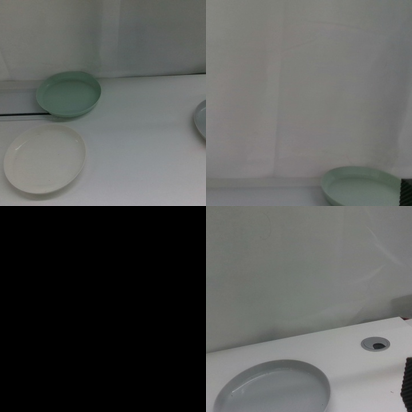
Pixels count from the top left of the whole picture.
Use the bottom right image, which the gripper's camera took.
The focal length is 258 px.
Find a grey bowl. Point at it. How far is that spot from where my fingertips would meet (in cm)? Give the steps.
Where the fingertips would meet: pixel (300, 379), depth ≈ 11.9 cm
Grey bowl: pixel (273, 386), depth ≈ 45.7 cm
Forward = object depth - fingertip depth = 45.7 - 11.9 = 33.8 cm
Right of the fingertips ≈ -2.5 cm
Down from the fingertips ≈ 10.2 cm
Straight-line distance = √(forward² + right² + down²) = √(33.8² + (-2.5)² + 10.2²) = 35.4 cm
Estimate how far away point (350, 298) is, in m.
0.642
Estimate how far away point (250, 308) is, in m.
0.605
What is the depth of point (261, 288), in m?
0.591
